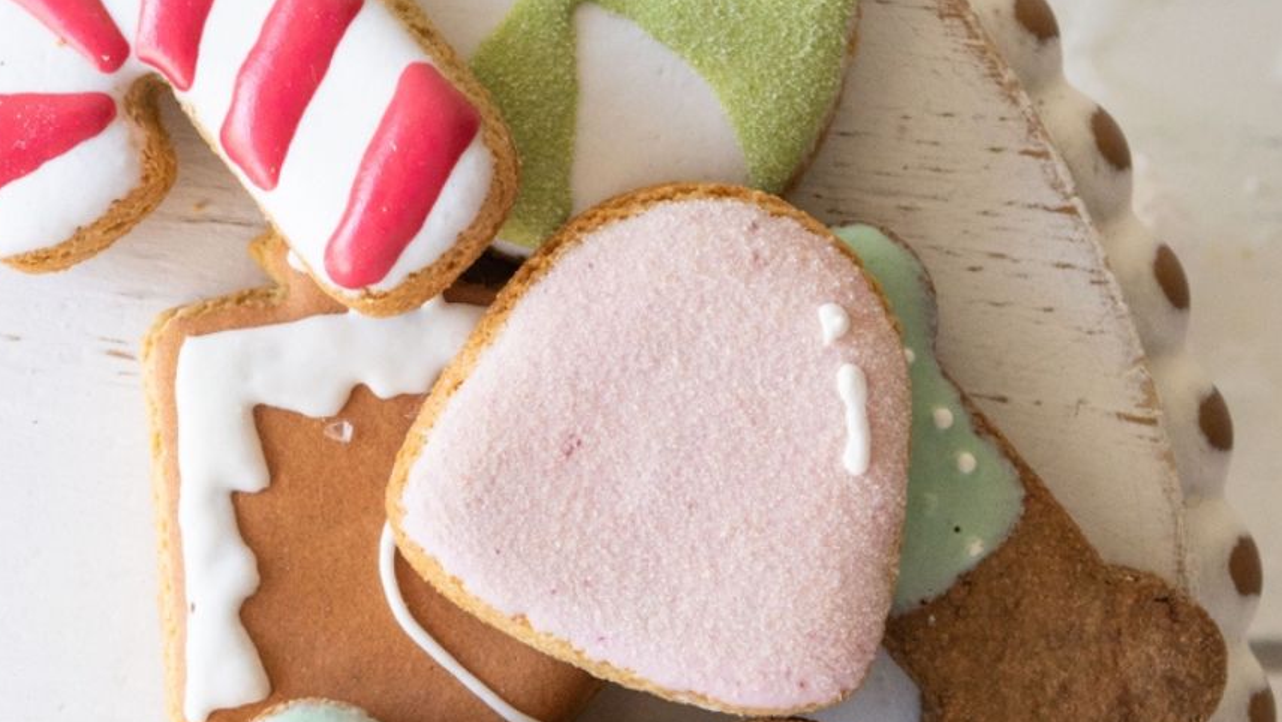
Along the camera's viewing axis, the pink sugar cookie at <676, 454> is 14 in out.
